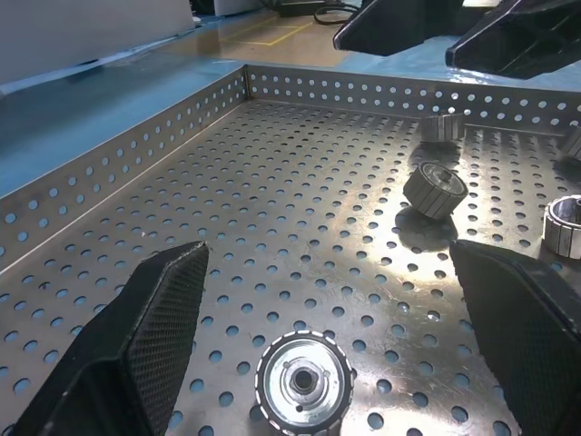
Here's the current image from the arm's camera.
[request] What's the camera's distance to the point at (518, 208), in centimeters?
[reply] ~24.0 cm
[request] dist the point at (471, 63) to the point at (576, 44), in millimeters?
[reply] ~32 mm
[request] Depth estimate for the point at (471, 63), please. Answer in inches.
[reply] ~4.7 in
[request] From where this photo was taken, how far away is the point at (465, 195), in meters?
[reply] ~0.222 m
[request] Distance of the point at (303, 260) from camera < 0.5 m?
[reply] yes
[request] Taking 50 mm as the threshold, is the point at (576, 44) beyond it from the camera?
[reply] yes
